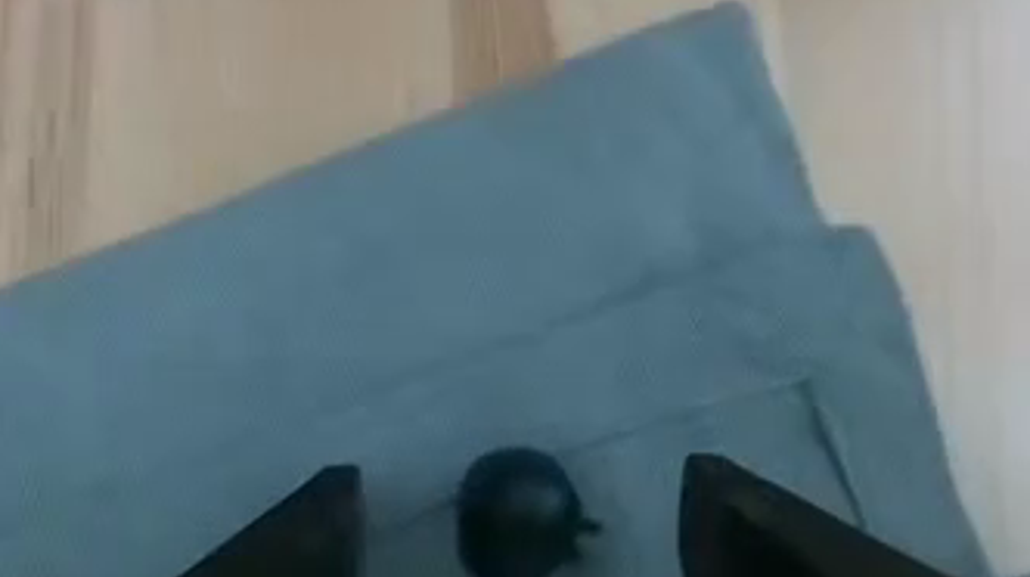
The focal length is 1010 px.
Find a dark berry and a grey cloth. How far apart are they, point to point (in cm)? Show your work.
Dark berry: pixel (516, 516), depth ≈ 11.1 cm
Grey cloth: pixel (203, 417), depth ≈ 11.4 cm
Gap in the image plane ≈ 3.7 cm
Depth gap = 11.4 − 11.1 = 0.3 cm
Distance = √(gap in the image plane² + depth gap²) = √(3.7² + 0.3²) = 3.7 cm
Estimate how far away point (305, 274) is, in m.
0.118
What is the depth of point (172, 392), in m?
0.114
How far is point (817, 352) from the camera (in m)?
0.123
